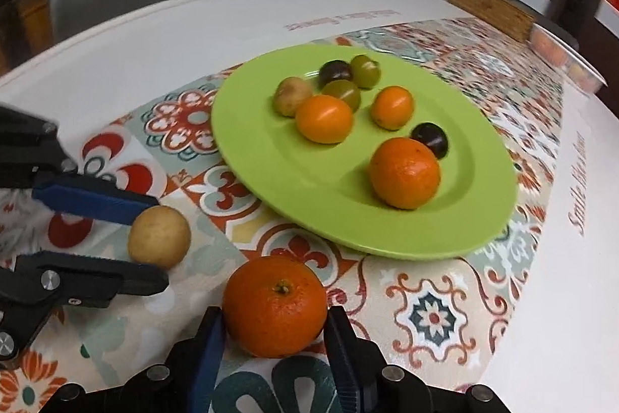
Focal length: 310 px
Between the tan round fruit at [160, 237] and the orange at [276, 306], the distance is 53mm.
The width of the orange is 38mm.
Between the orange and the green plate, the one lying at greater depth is the green plate.
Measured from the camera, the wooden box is 526mm away.
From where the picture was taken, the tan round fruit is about 117mm away.
